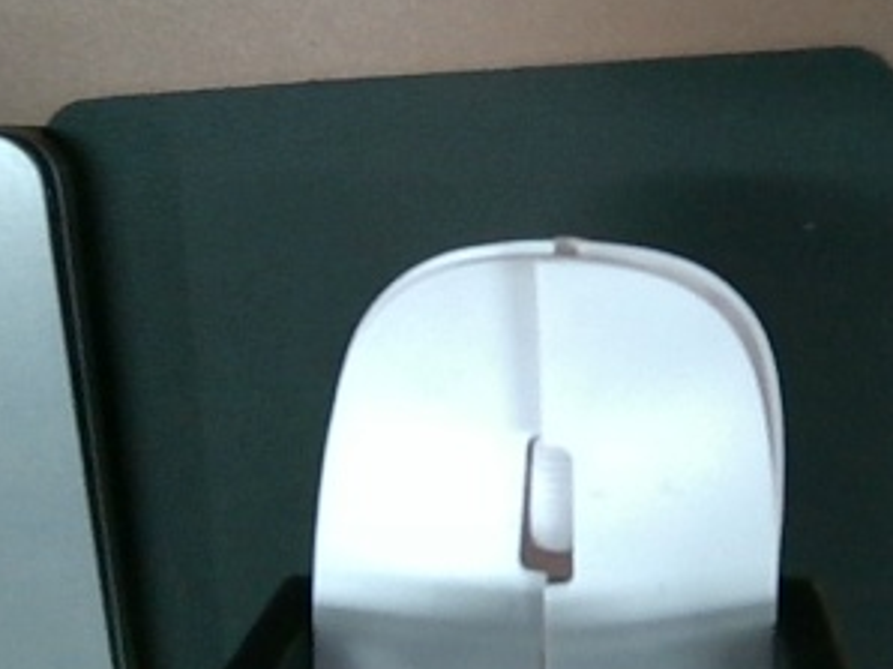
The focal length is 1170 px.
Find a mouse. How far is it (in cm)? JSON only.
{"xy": [546, 550], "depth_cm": 14.1}
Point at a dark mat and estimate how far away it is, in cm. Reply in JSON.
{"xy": [220, 280], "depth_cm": 22.5}
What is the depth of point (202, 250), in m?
0.223
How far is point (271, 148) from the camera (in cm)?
21.8
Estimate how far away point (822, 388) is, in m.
0.225
